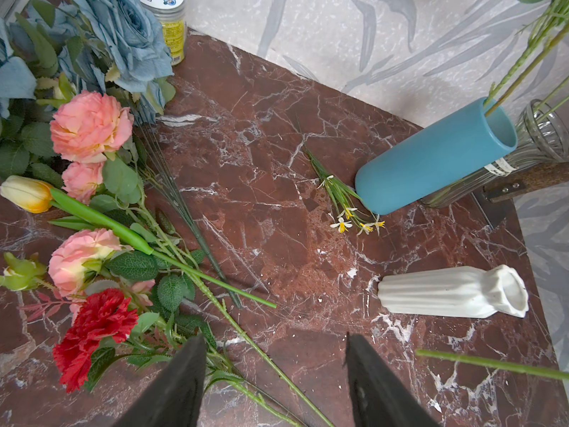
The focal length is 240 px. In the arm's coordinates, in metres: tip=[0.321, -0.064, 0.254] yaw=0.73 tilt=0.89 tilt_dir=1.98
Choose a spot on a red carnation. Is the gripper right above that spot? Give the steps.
Red carnation: at (105, 317)
Spot straight below the gripper: (206, 321)
Error right in the image ≈ -0.093 m
Error up in the image ≈ 0.007 m
Image right, in the arm's axes = (cos(yaw), sin(yaw)) = (cos(0.73), sin(0.73)) = (0.745, 0.667)
Image up, in the arm's axes = (-sin(yaw), cos(yaw)) = (-0.667, 0.745)
Move = error right × image right + error up × image up = -0.093 × (0.745, 0.667) + 0.007 × (-0.667, 0.745) = (-0.074, -0.057) m
Goal = tip + move = (0.321, -0.064) + (-0.074, -0.057) = (0.247, -0.121) m
Length of the move = √((-0.074)² + (-0.057)²) = 0.093 m
Lined up (within 0.02 m)? 0.093 ≥ 0.02, so no
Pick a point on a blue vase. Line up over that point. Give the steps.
Blue vase: at (468, 140)
Spot straight below the gripper: (206, 321)
Error right in the image ≈ 0.270 m
Error up in the image ≈ 0.196 m
Image right, in the arm's axes = (cos(yaw), sin(yaw)) = (cos(0.73), sin(0.73)) = (0.745, 0.667)
Image up, in the arm's axes = (-sin(yaw), cos(yaw)) = (-0.667, 0.745)
Move = error right × image right + error up × image up = 0.270 × (0.745, 0.667) + 0.196 × (-0.667, 0.745) = (0.070, 0.326) m
Goal = tip + move = (0.321, -0.064) + (0.070, 0.326) = (0.391, 0.262) m
Length of the move = √(0.070² + 0.326²) = 0.333 m
Lined up already (within 0.02 m)? 0.333 ≥ 0.02, so no
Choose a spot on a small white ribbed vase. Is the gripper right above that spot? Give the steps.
Small white ribbed vase: at (466, 291)
Spot straight below the gripper: (206, 321)
Error right in the image ≈ 0.286 m
Error up in the image ≈ 0.032 m
Image right, in the arm's axes = (cos(yaw), sin(yaw)) = (cos(0.73), sin(0.73)) = (0.745, 0.667)
Image up, in the arm's axes = (-sin(yaw), cos(yaw)) = (-0.667, 0.745)
Move = error right × image right + error up × image up = 0.286 × (0.745, 0.667) + 0.032 × (-0.667, 0.745) = (0.192, 0.215) m
Goal = tip + move = (0.321, -0.064) + (0.192, 0.215) = (0.513, 0.151) m
Length of the move = √(0.192² + 0.215²) = 0.288 m
Lined up (within 0.02 m)? 0.288 ≥ 0.02, so no
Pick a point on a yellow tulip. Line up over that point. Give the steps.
Yellow tulip: at (27, 191)
Spot straight below the gripper: (206, 321)
Error right in the image ≈ -0.200 m
Error up in the image ≈ 0.123 m
Image right, in the arm's axes = (cos(yaw), sin(yaw)) = (cos(0.73), sin(0.73)) = (0.745, 0.667)
Image up, in the arm's axes = (-sin(yaw), cos(yaw)) = (-0.667, 0.745)
Move = error right × image right + error up × image up = -0.200 × (0.745, 0.667) + 0.123 × (-0.667, 0.745) = (-0.231, -0.042) m
Goal = tip + move = (0.321, -0.064) + (-0.231, -0.042) = (0.090, -0.106) m
Length of the move = √((-0.231)² + (-0.042)²) = 0.235 m
Lined up already (within 0.02 m)? 0.235 ≥ 0.02, so no
